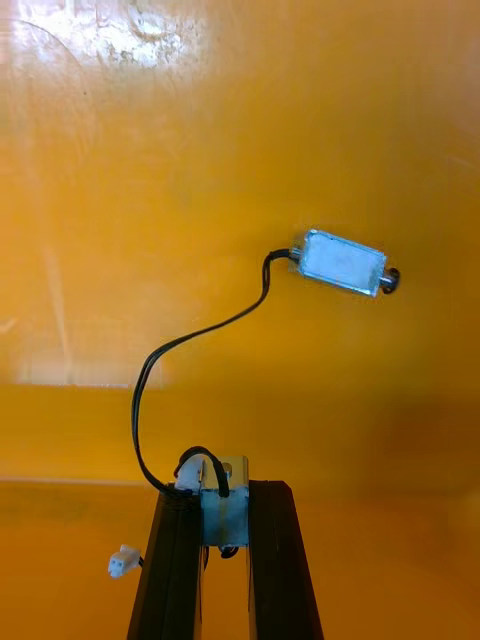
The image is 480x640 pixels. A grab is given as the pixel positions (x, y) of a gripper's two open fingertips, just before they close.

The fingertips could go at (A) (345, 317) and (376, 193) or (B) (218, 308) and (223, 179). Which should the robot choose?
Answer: A

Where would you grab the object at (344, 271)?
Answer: [[324, 313], [382, 195]]

